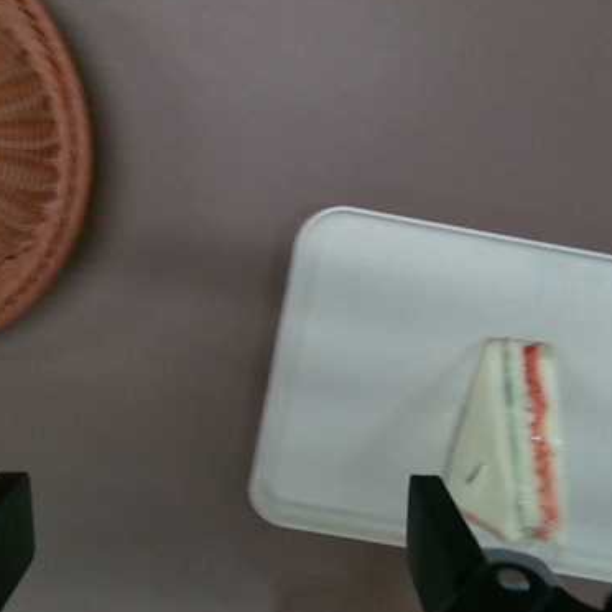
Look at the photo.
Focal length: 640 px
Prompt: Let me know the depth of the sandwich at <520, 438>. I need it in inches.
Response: 17.5

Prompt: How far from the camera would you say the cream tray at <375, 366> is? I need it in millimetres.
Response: 496

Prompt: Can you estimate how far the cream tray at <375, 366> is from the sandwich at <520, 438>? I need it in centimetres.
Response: 11.5

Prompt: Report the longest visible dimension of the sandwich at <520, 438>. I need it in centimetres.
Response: 14.5

